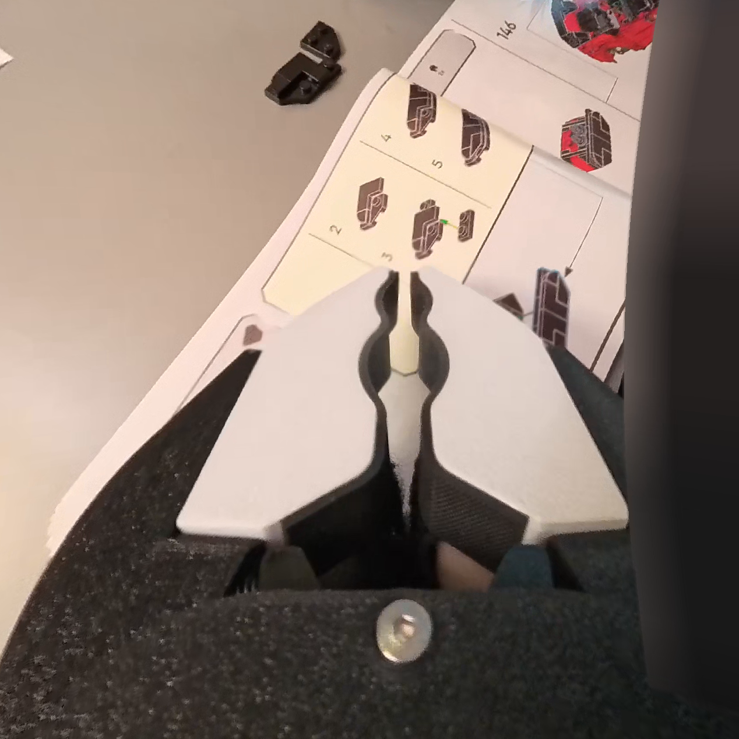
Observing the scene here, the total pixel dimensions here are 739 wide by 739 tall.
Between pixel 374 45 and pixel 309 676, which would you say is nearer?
pixel 309 676

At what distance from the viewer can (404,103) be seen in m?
0.161

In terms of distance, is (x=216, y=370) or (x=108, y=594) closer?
(x=108, y=594)

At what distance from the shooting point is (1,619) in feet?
0.478

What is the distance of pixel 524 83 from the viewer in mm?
192

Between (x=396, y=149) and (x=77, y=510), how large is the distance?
0.498 ft

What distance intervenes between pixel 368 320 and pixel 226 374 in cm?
3.1

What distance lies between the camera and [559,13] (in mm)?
206

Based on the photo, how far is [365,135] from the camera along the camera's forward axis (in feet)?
0.527

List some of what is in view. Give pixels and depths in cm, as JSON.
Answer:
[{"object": "open paper instruction booklet", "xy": [457, 168], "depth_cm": 15.9}, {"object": "grey table", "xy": [58, 289], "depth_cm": 16.4}]

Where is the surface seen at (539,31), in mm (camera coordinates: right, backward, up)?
(83, -201, 165)

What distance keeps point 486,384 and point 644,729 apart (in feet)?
0.164

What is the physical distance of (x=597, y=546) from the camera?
6.3cm

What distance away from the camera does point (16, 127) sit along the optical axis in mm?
175

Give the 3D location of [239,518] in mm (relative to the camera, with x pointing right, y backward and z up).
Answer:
(-17, -70, -20)

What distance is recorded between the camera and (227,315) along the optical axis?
16.4cm

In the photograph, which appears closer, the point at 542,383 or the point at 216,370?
the point at 542,383

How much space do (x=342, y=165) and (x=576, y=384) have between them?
0.120 metres
